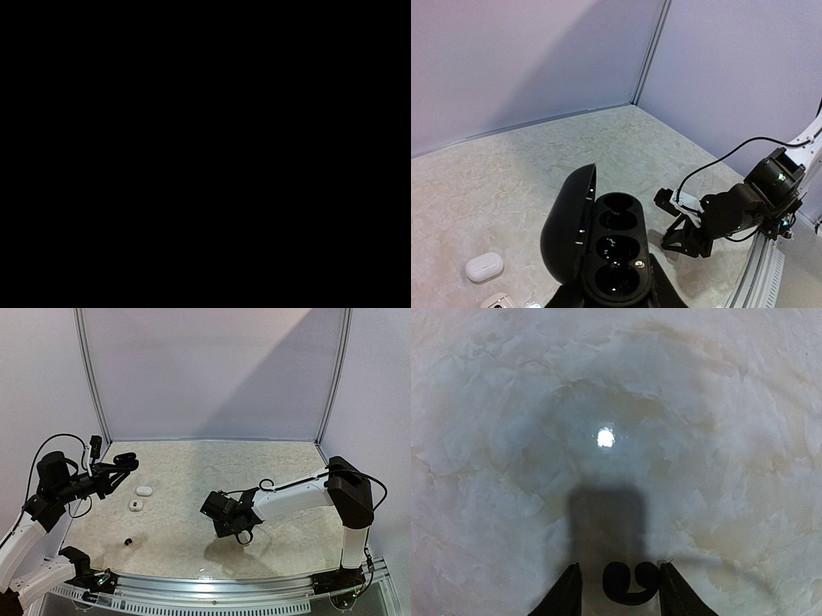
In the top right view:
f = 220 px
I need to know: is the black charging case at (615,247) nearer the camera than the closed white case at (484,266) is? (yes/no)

yes

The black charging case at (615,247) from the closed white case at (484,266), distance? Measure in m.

0.308

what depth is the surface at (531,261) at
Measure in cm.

32.3

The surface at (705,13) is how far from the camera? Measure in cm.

71.4

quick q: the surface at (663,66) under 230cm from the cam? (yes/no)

yes

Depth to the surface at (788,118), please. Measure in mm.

622

